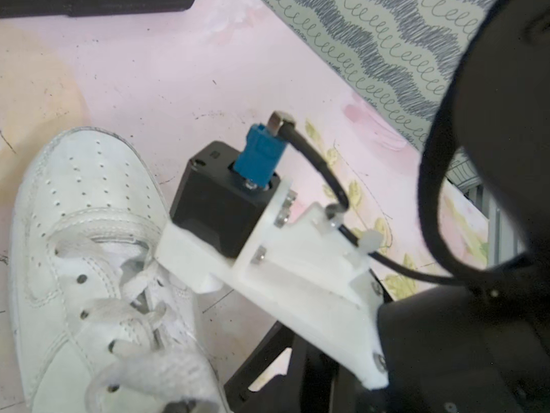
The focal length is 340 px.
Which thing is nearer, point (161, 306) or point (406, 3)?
point (161, 306)

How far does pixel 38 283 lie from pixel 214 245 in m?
0.078

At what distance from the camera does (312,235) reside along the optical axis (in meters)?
0.132

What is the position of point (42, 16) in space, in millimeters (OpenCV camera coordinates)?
(-178, -139, 236)

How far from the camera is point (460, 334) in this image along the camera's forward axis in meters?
0.123

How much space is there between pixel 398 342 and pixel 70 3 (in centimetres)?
29.6

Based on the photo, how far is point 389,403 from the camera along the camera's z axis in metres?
0.126

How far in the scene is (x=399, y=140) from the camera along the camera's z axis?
0.468 m

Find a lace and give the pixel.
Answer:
(154,370)

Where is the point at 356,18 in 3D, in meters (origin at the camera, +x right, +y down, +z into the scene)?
(0.095, -0.224, 0.494)

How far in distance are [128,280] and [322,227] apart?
0.265 feet

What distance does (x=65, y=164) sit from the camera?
0.160m

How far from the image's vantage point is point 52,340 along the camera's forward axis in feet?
0.361

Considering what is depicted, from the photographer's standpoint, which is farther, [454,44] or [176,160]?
[454,44]

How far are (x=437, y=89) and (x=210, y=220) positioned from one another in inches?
18.58

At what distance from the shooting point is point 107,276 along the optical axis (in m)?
0.130

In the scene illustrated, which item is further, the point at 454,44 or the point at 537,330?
the point at 454,44

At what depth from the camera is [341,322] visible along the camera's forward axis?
129mm
